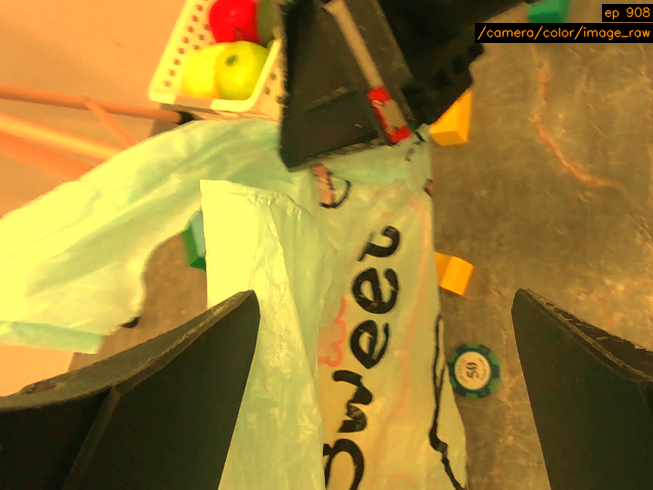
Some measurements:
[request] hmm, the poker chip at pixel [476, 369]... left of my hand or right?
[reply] Right for the poker chip at pixel [476, 369].
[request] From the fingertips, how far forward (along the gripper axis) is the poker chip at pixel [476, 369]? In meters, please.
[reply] Around 0.053 m forward.
